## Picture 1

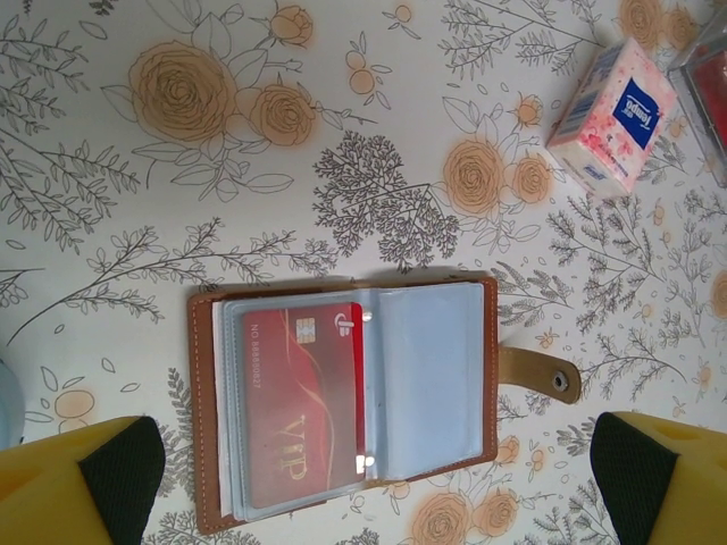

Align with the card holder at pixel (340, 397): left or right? Measured against the claw, the card holder at pixel (340, 397) lies left.
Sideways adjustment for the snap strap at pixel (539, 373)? To line the gripper up with the snap strap at pixel (539, 373), it needs to move 8.8 cm right.
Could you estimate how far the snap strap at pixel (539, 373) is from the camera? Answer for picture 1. The snap strap at pixel (539, 373) sits 23.2 cm from the camera.
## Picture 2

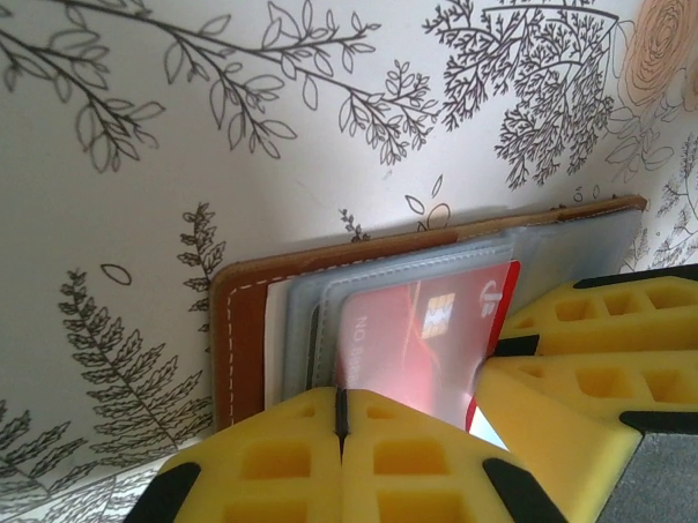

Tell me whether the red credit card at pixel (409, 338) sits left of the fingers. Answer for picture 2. nope
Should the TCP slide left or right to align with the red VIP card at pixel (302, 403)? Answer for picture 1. Aligning the TCP with the red VIP card at pixel (302, 403) requires a shift to the left.
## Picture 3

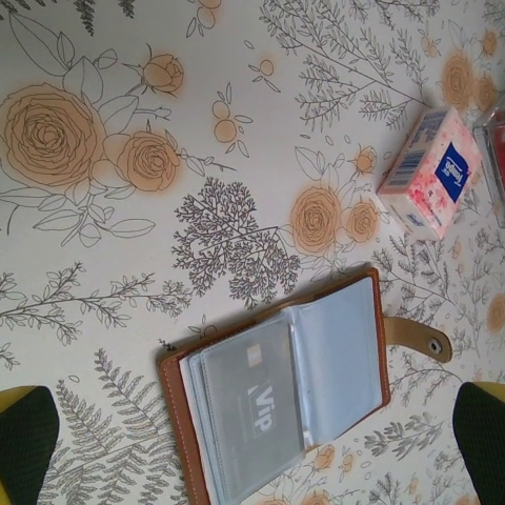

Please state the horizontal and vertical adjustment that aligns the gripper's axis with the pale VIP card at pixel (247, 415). To line the gripper up with the pale VIP card at pixel (247, 415), it should move 0.2 cm left and 10.2 cm down.
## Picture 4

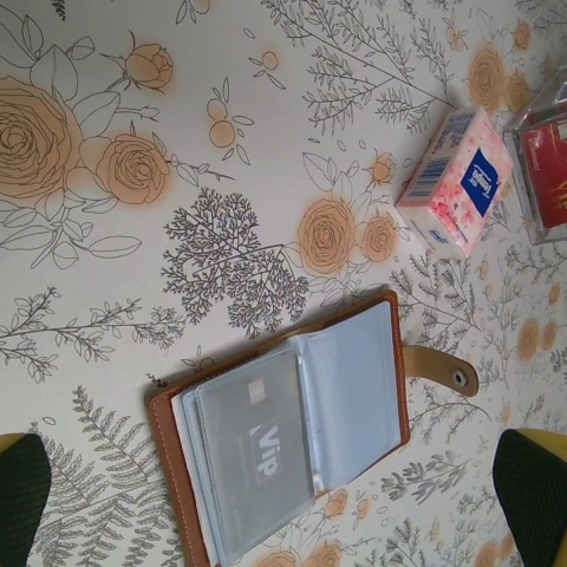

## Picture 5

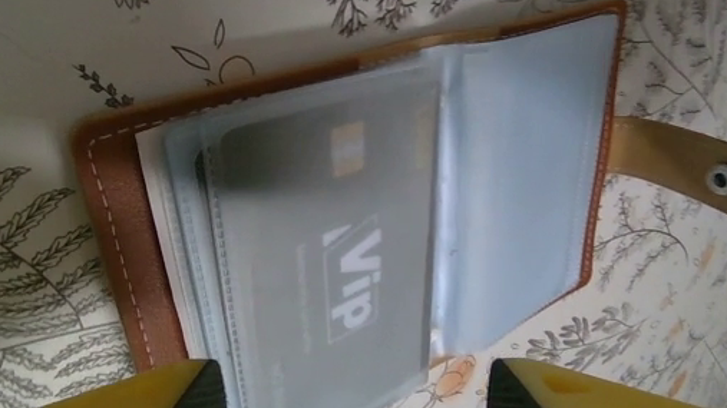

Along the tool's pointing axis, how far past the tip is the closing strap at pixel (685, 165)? The gripper's remaining advance to be level with the closing strap at pixel (685, 165) is 9.1 cm.
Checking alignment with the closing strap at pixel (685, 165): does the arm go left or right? For alignment with the closing strap at pixel (685, 165), the direction of travel is right.
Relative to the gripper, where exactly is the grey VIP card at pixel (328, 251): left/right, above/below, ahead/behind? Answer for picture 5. Expressed in the hand's own frame, the displacement to the grey VIP card at pixel (328, 251) is 0.6 cm left, 0.5 cm up and 3.4 cm forward.
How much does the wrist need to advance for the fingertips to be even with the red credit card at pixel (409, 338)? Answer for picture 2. The red credit card at pixel (409, 338) lies ahead of the gripper tips, along the gripper axis, by 1.4 cm.
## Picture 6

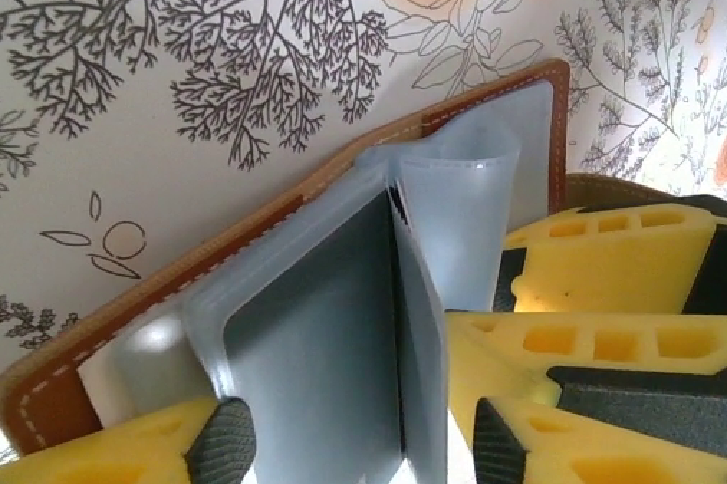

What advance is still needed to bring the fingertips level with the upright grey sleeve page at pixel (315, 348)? Ignoring sideways offset, the upright grey sleeve page at pixel (315, 348) is ahead of the fingertips along the gripper's axis by 1.9 cm.
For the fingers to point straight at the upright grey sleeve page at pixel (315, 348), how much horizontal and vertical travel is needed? To aim the arm at the upright grey sleeve page at pixel (315, 348), jog it 0.8 cm left and 0.0 cm up.
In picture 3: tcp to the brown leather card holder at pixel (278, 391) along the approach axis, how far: Ignoring sideways offset, the brown leather card holder at pixel (278, 391) is ahead of the fingertips along the gripper's axis by 10.3 cm.
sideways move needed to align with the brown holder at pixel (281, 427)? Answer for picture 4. Centering the tool tip on the brown holder at pixel (281, 427) calls for a sideways translation of 0.8 cm right.
